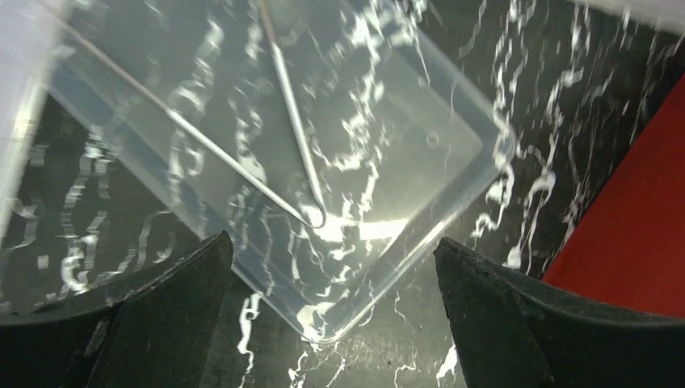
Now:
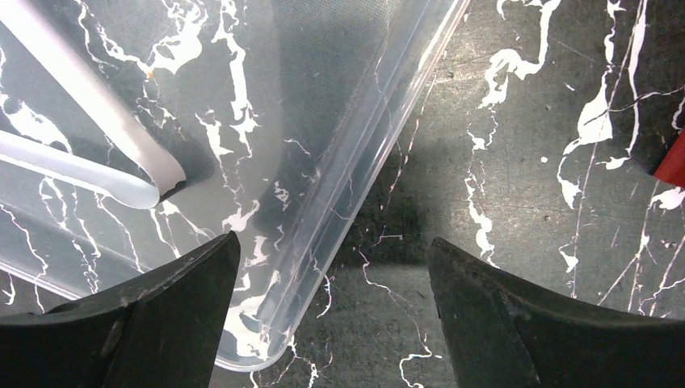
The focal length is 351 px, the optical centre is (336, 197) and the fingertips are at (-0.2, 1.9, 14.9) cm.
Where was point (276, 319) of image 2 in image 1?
[334, 321]
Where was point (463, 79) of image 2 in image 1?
[466, 222]
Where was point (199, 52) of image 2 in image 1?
[357, 167]
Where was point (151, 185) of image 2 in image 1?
[304, 221]
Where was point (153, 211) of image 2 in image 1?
[293, 234]
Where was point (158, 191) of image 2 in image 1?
[305, 225]
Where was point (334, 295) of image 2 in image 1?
[373, 315]
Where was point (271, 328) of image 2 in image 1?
[328, 327]
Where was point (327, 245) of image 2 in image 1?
[382, 282]
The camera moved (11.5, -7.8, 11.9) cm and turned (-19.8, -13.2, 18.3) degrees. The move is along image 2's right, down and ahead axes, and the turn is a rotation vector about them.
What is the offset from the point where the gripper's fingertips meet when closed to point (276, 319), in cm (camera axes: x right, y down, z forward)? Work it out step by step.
Match in image 1: (334, 321)
Lens distortion: small
Corrected for the turn = (334, 321) rotated by (19.8, 13.2, -18.3) degrees = (433, 180)
Shift in x = 433 - 276 = 157 px
Pixels from centre = 433 - 336 = 97 px
Depth = (focal length * move right - pixels from centre * move ahead) / shift = (351 * 11.5 - 97 * 11.9) / 157 = (4036.5 - 1154.3) / 157 = 2882.2 / 157 = 18.4 cm
Right of the camera = (x - centre x) * depth / focal length = (276 - 336) * 18.4 / 351 = -3.1 cm
Down from the camera = (y - centre y) * depth / focal length = (319 - 197) * 18.4 / 351 = 6.4 cm
Offset = (right, down, depth) - fingertips = (-3.1, 6.4, 18.4) - (-0.2, 1.9, 14.9) = (-2.9, 4.5, 3.5) cm
Would closing now pinch that exact spot? no
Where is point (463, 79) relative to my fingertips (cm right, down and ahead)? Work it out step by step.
Match in image 1: (466, 222)
Lens distortion: small
Corrected for the turn = (466, 222) rotated by (19.8, 13.2, -18.3) degrees = (560, 28)
Shift in x = 560 - 463 = 97 px
Pixels from centre = 560 - 336 = 224 px
Depth = (focal length * move right - pixels from centre * move ahead) / shift = (351 * 11.5 - 224 * 11.9) / 97 = (4036.5 - 2665.6) / 97 = 1370.9 / 97 = 14.1 cm
Right of the camera = (x - centre x) * depth / focal length = (463 - 336) * 14.1 / 351 = 5.1 cm
Down from the camera = (y - centre y) * depth / focal length = (79 - 197) * 14.1 / 351 = -4.7 cm
Offset = (right, down, depth) - fingertips = (5.1, -4.7, 14.1) - (-0.2, 1.9, 14.9) = (5.3, -6.6, -0.8) cm
Would closing now pinch that exact spot? no
